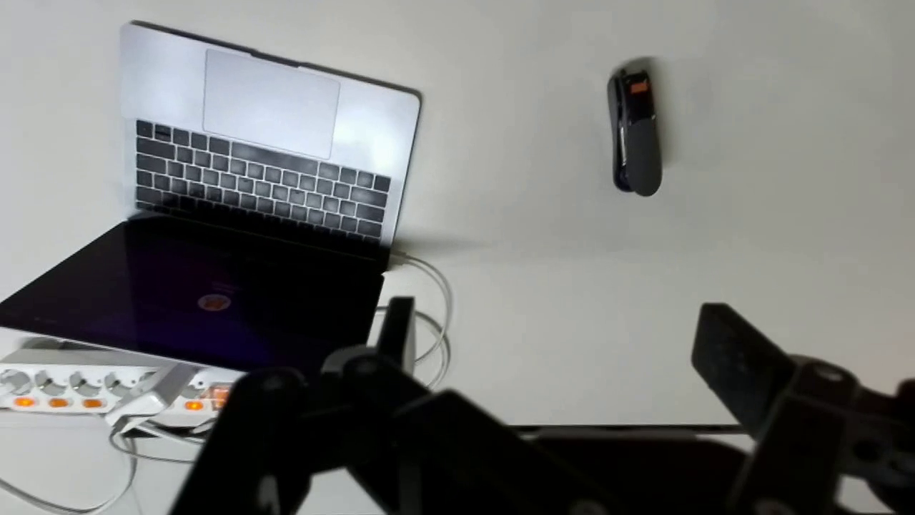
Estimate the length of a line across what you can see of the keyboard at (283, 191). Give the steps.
Actual size ≈ 27.5 cm
Edge pixels: (135, 163), (385, 211)
Size in pixels = √((385 − 135)² + (211 − 163)²) = 255 px
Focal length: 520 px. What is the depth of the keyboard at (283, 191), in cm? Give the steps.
Distance = focal length × actual size / size in pixels = 520 × 27.5 / 255 = 56.1 cm
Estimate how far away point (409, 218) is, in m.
0.611
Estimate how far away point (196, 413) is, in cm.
66.2
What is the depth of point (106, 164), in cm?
57.9
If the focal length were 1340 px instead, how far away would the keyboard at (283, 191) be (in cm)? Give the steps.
Distance = focal length × actual size / size in pixels = 1340 × 27.5 / 255 = 144.5 cm
